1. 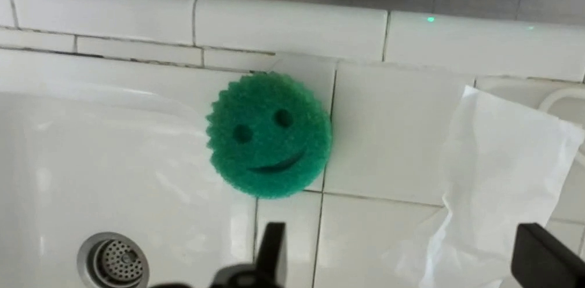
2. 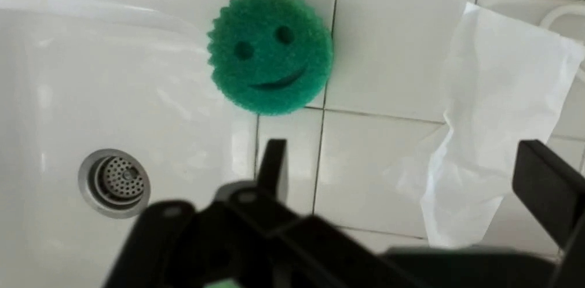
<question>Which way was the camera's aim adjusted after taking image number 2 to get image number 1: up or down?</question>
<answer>up</answer>
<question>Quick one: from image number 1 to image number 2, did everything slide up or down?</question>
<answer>up</answer>
